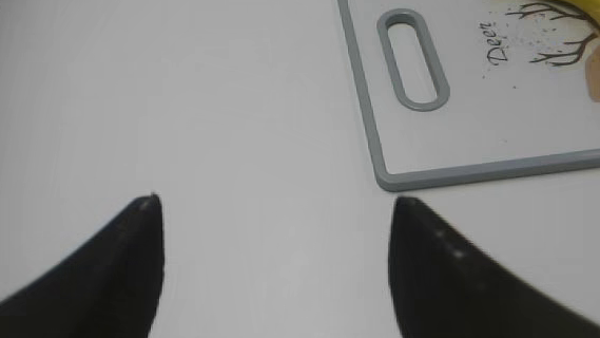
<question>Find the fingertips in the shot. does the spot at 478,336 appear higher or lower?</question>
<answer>The spot at 478,336 is lower in the shot.</answer>
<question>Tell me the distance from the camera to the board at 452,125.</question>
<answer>Depth: 379 mm.</answer>
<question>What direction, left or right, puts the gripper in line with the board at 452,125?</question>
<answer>Right for the board at 452,125.</answer>
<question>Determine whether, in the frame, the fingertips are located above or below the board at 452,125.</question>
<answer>The fingertips appear below the board at 452,125 in the frame.</answer>
